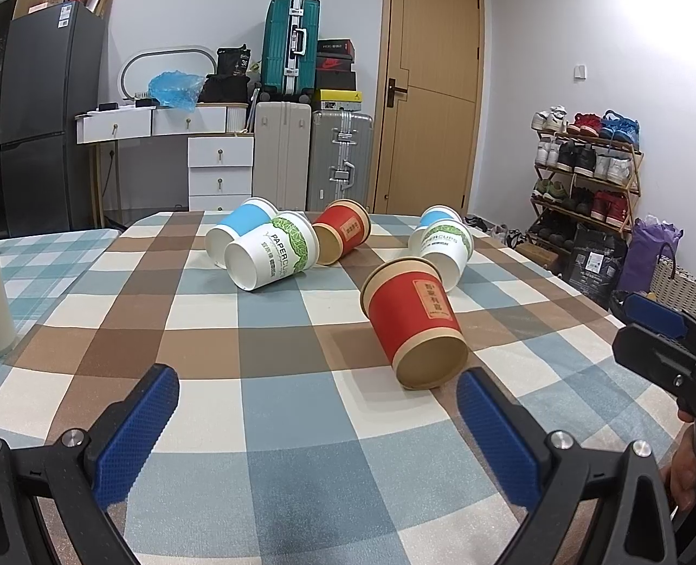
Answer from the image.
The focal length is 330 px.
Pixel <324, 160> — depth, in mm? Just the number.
2089

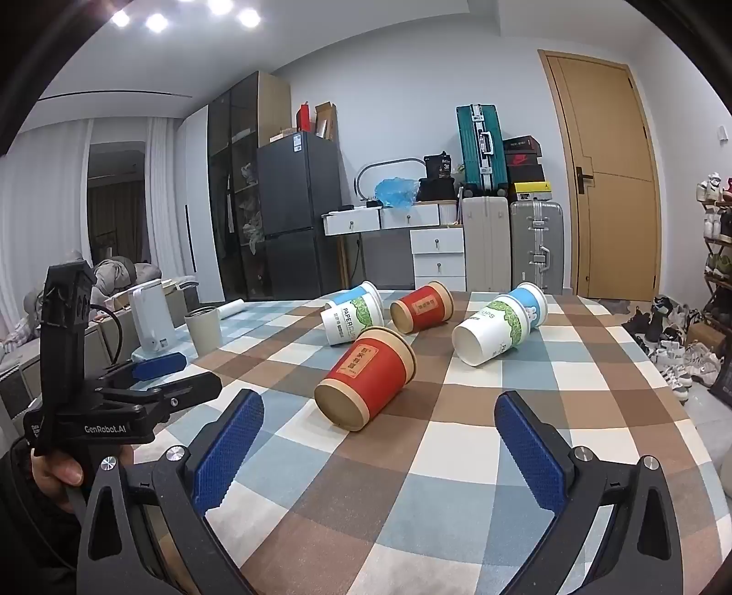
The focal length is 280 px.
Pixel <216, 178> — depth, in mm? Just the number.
3265

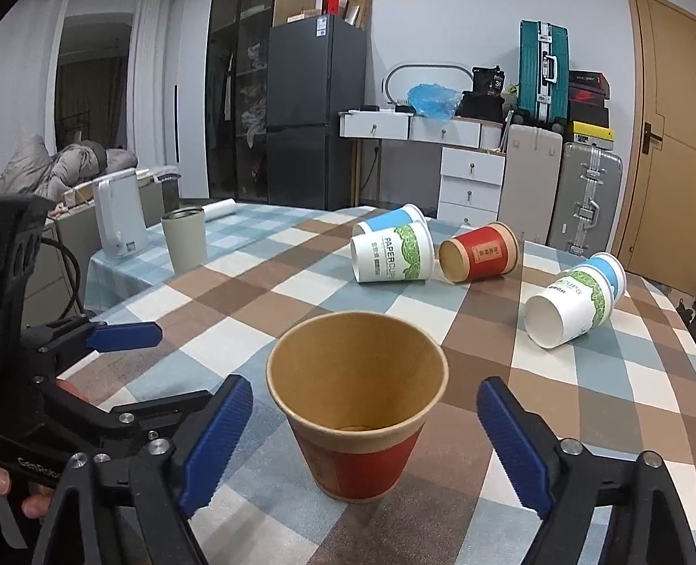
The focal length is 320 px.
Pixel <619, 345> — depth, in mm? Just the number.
277

